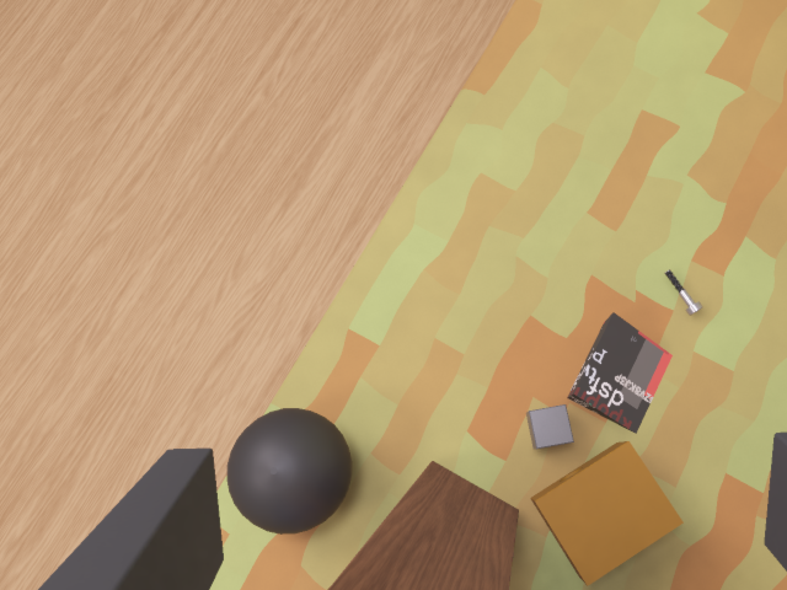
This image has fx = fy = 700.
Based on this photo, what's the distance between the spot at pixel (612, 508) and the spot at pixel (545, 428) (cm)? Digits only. 5.5
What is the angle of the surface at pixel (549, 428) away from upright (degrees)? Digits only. 90
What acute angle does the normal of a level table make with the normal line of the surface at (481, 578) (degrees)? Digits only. 78
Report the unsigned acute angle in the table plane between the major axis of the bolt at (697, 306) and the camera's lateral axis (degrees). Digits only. 60
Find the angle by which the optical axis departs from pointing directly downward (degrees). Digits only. 15
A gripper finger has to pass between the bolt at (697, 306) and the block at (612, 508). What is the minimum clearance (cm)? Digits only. 8.8
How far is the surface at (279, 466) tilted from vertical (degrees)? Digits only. 82
